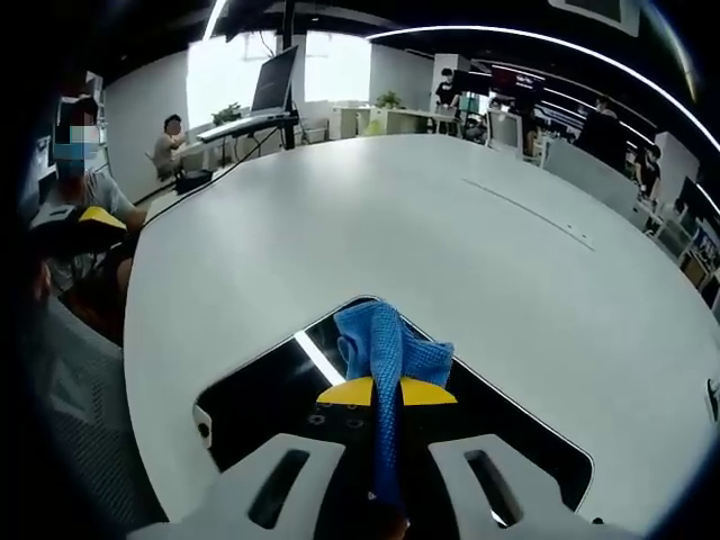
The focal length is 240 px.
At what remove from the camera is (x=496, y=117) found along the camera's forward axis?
1.480m

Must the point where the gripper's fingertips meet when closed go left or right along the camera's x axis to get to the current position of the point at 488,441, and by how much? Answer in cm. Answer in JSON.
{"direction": "right", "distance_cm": 2.2}

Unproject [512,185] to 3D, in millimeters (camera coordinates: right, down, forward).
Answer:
(318, -202, 451)

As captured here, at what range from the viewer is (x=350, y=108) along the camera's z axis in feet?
11.479

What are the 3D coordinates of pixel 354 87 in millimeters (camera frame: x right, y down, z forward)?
(-395, -3825, 3765)

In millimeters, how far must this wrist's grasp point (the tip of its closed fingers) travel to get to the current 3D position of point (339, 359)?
35

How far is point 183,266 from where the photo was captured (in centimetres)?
20.2

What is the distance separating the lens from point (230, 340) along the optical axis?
14.5 centimetres

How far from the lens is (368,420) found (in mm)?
69

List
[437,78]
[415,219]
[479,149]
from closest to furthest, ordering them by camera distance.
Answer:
[415,219]
[479,149]
[437,78]

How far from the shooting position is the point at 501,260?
0.228 metres

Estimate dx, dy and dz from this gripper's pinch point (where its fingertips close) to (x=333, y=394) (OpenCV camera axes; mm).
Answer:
(-28, -6, -41)

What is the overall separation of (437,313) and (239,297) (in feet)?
0.530

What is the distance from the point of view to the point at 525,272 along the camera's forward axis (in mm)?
215

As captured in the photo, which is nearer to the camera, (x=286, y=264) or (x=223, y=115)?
(x=286, y=264)

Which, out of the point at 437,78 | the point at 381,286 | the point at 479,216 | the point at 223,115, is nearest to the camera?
the point at 381,286

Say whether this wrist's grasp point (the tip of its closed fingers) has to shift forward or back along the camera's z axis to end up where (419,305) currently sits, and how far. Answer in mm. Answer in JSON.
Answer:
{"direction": "forward", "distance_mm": 51}

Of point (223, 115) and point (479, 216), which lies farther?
point (223, 115)

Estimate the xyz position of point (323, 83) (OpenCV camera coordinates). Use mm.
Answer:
(-988, -3689, 3453)

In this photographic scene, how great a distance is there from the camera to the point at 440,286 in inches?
7.69

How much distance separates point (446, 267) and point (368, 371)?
0.434 feet

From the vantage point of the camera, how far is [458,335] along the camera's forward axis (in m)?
0.157

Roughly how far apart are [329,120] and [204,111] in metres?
2.432

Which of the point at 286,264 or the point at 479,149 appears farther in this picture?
the point at 479,149

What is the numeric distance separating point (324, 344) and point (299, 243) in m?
0.125

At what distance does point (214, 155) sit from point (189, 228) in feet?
6.673
